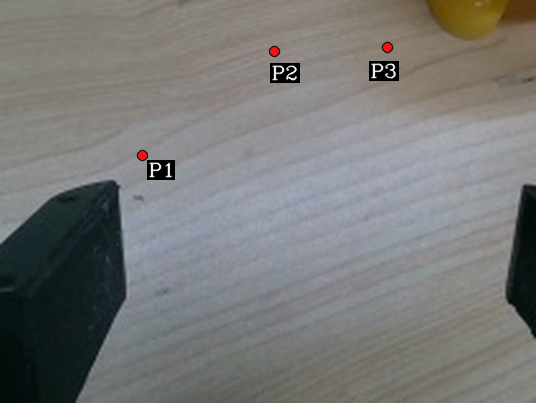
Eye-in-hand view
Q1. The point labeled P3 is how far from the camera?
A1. 210 millimeters, roughly.

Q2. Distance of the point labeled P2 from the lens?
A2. The depth is 201 millimeters.

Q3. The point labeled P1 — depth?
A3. Looks like 173 millimeters.

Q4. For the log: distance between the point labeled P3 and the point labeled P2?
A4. 45 millimeters

